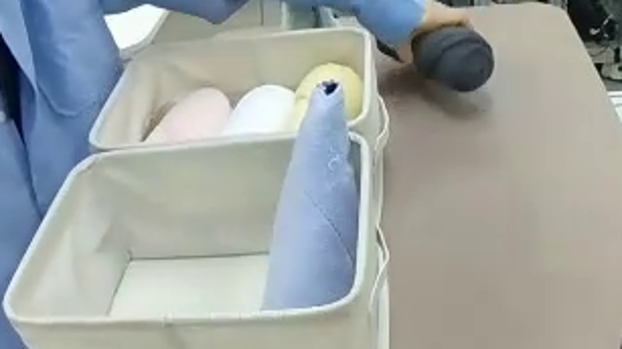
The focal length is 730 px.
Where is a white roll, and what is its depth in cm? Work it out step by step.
Position in the image: (260, 112)
Edge pixels: (234, 112), (293, 108)
Apparent size = sqrt((293 - 234)**2 + (112 - 108)**2) = 59 px
Physical size ~ 6.8 cm
Depth = focal length * physical size / apparent size = 730 * 6.8 / 59 = 84.1 cm
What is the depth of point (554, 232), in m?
0.71
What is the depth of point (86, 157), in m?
0.75
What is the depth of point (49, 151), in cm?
70.9
